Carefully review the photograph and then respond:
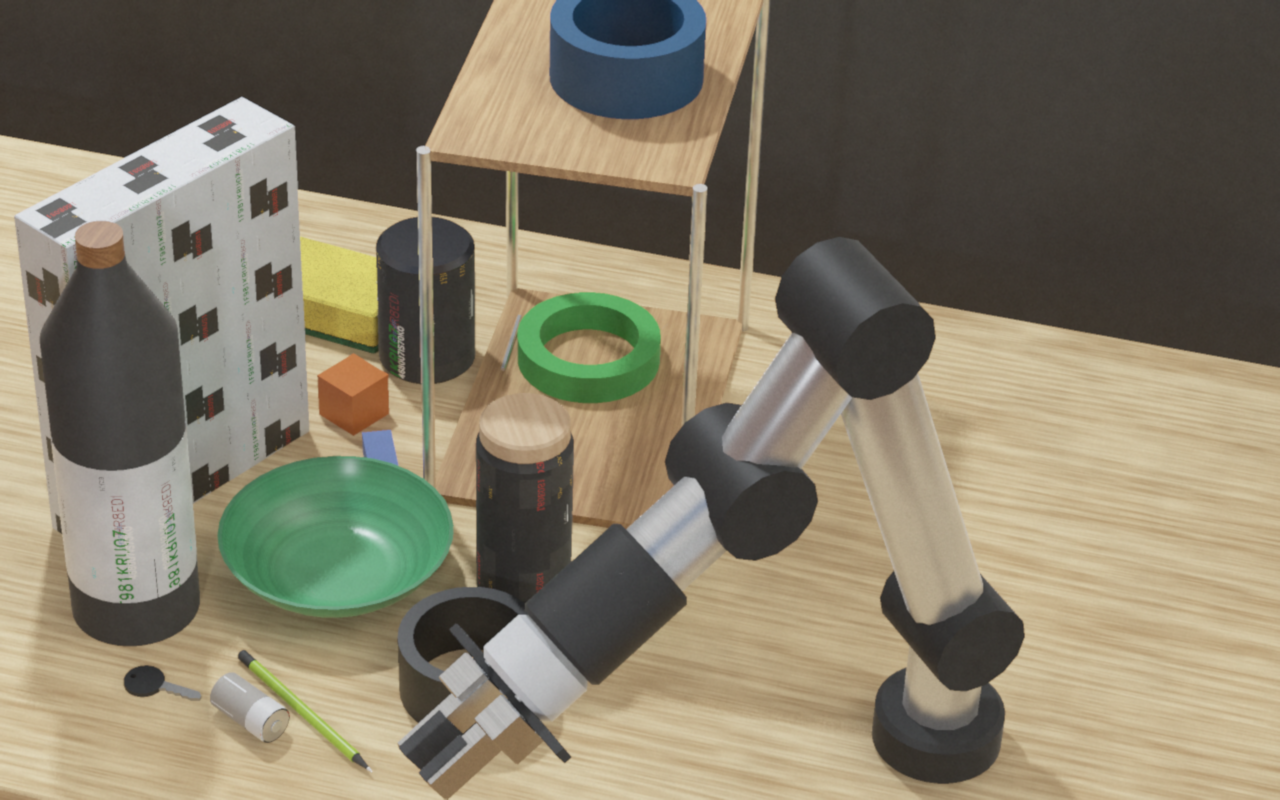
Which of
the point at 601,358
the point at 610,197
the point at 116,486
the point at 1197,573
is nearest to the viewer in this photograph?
the point at 116,486

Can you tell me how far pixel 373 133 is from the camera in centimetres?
255.2

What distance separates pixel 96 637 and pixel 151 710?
0.081 meters

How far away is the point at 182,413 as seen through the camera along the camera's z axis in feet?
6.287

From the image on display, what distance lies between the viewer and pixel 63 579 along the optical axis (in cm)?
204.2

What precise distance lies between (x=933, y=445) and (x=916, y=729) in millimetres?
248

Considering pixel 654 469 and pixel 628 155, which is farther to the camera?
pixel 654 469

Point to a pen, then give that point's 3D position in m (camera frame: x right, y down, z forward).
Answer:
(302, 709), at (-0.223, 0.205, 1.938)

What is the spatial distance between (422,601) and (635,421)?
0.291 meters

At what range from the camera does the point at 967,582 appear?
182.2 centimetres

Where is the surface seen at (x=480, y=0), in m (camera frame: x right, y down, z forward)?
(-0.133, -0.333, 2.440)

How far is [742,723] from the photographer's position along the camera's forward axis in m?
1.950

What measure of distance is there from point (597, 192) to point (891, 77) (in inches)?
11.58

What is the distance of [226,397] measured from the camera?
2.084m

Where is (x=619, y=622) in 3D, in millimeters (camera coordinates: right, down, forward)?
(-12, 129, 1701)

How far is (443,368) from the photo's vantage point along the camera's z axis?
2.216 m

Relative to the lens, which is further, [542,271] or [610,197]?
[610,197]

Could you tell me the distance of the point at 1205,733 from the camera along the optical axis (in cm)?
195.6
